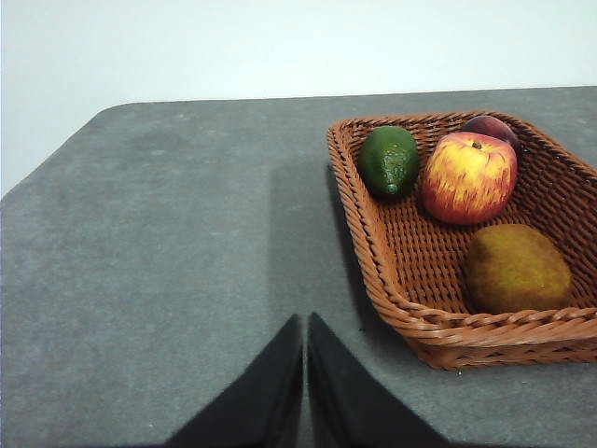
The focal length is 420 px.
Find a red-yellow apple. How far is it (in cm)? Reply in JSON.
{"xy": [469, 175], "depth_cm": 31.3}
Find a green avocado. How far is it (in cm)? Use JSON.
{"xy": [388, 165], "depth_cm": 36.0}
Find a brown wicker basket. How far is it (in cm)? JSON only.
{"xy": [411, 254], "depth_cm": 32.4}
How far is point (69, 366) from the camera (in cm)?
25.4
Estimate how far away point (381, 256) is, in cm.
23.9
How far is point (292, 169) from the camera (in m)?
0.471
